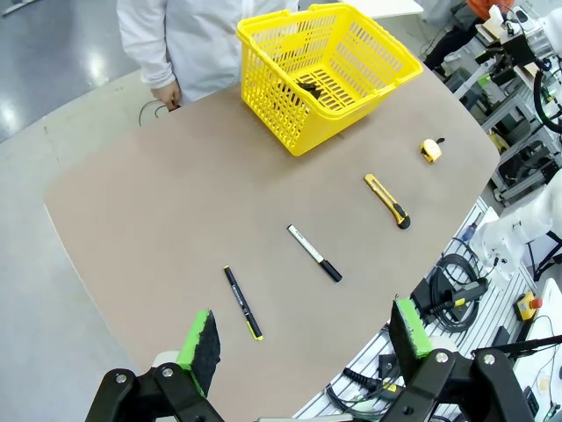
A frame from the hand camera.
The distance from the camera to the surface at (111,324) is 43.8 centimetres.
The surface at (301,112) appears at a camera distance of 51.3 centimetres.
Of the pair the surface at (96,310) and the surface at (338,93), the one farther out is the surface at (96,310).
